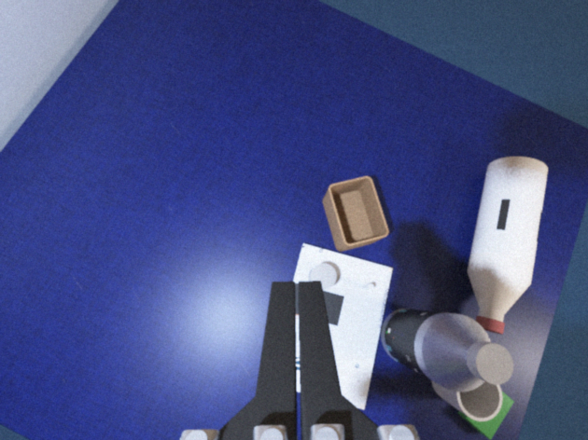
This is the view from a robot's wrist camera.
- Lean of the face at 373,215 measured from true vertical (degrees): 0
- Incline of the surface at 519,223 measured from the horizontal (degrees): 12
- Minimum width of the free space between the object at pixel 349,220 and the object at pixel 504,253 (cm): 11.8
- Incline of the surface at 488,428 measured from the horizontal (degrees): 1
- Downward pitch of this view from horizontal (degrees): 77
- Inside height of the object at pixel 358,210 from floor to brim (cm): 5.0
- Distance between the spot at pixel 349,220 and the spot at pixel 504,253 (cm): 18.7
